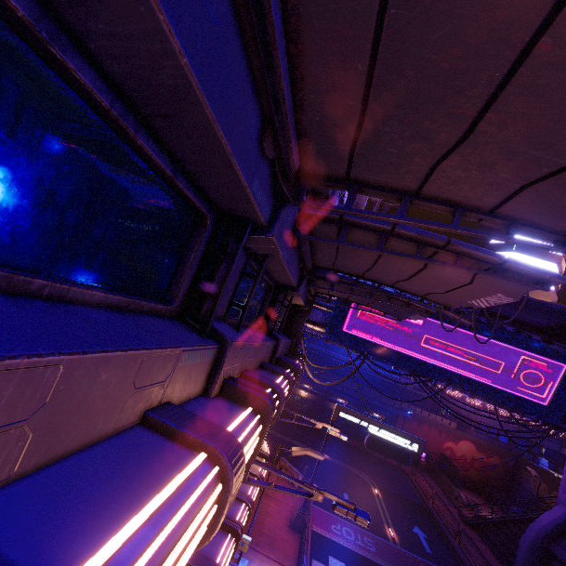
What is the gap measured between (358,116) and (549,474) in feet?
147

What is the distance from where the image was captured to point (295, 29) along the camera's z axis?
2038 mm

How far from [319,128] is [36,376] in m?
2.96

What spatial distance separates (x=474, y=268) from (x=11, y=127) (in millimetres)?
5973

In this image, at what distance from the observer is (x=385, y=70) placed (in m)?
2.19

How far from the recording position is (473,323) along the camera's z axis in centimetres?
1362

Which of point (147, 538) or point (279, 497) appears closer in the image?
point (147, 538)

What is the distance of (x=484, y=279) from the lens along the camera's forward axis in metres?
5.42

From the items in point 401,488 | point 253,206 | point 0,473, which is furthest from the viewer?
point 401,488

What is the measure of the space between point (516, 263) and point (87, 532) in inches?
220

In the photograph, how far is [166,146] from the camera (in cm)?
241

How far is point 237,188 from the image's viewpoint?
3.02 meters

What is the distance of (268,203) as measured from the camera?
378cm

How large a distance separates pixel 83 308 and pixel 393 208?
95.6 feet

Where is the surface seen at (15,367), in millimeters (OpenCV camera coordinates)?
(-1161, 366, 1278)

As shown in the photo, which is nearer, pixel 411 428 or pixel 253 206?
pixel 253 206

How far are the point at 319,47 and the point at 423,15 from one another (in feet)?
2.24

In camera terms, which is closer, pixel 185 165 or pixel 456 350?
pixel 185 165

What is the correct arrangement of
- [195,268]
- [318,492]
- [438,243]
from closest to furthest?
[195,268] → [438,243] → [318,492]

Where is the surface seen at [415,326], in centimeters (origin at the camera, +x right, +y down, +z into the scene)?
(818, 269, 1843)

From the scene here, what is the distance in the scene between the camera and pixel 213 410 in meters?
3.40

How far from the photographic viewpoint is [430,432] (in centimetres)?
3802

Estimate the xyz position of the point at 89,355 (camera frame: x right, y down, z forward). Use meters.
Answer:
(-1.10, 0.41, 1.68)
